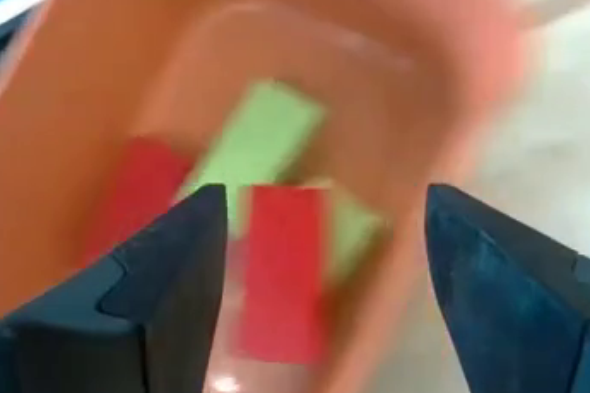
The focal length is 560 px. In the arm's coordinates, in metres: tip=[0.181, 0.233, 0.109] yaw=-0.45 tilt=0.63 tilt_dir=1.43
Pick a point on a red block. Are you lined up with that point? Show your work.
Red block: at (283, 327)
Spot straight below the gripper: (372, 234)
Offset right in the picture ≈ -0.030 m
Offset up in the picture ≈ -0.032 m
Picture right, in the arm's axes = (cos(yaw), sin(yaw)) = (cos(-0.45), sin(-0.45)) = (0.900, -0.435)
Picture up, in the arm's axes = (-sin(yaw), cos(yaw)) = (0.435, 0.900)
Move = offset right × picture right + offset up × picture up = -0.030 × (0.900, -0.435) + (-0.032) × (0.435, 0.900) = (-0.041, -0.016) m
New position = tip + move = (0.181, 0.233) + (-0.041, -0.016) = (0.140, 0.217) m
Distance to move = √((-0.041)² + (-0.016)²) = 0.044 m
Lined up (within 0.02 m)? 0.044 ≥ 0.02, so no
